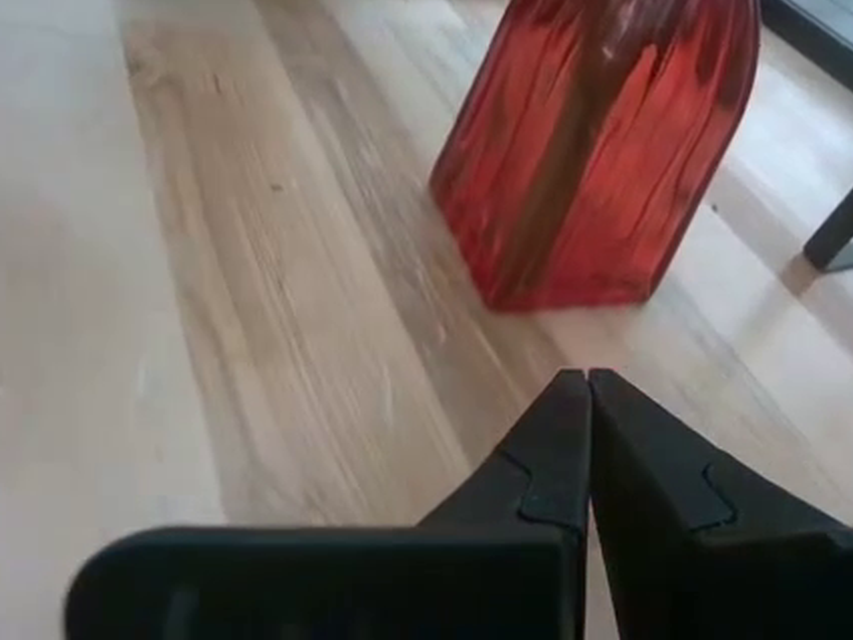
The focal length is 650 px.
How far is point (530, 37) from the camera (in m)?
0.148
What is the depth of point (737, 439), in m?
0.154
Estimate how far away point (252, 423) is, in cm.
11.5
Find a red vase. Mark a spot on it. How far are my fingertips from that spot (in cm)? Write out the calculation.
Where the fingertips would meet: at (586, 391), depth ≈ 10.9 cm
Red vase: at (604, 107), depth ≈ 13.8 cm
Ahead = object depth - fingertip depth = 13.8 - 10.9 = 2.9 cm
Right of the fingertips ≈ 0.7 cm
Down from the fingertips ≈ -5.5 cm
Total distance = √(ahead² + right² + down²) = √(2.9² + 0.7² + (-5.5)²) = 6.3 cm
